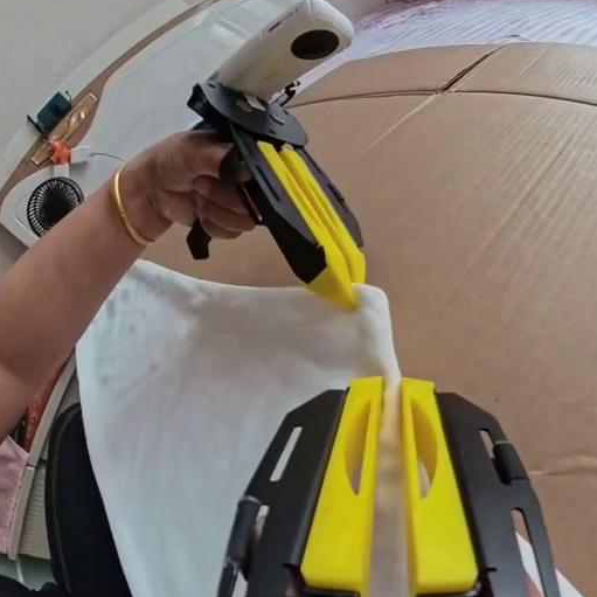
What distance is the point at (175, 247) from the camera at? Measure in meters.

0.690m

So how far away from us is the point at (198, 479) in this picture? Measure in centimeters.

28.3cm

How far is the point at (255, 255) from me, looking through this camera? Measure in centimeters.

45.8cm

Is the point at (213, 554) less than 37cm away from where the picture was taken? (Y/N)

Y

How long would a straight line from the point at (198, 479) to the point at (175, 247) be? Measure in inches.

20.3in

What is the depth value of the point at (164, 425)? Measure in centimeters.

35.9cm

